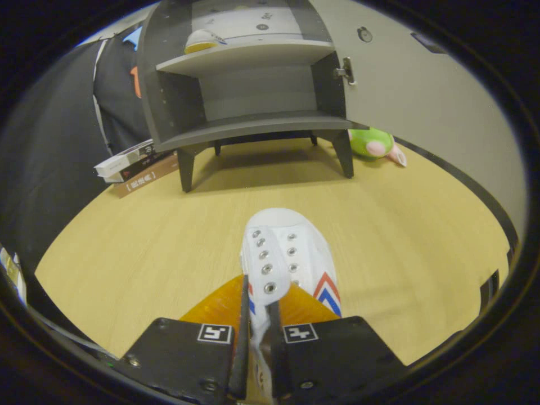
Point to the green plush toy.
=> (373, 143)
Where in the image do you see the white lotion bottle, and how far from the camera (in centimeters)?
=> white lotion bottle not found
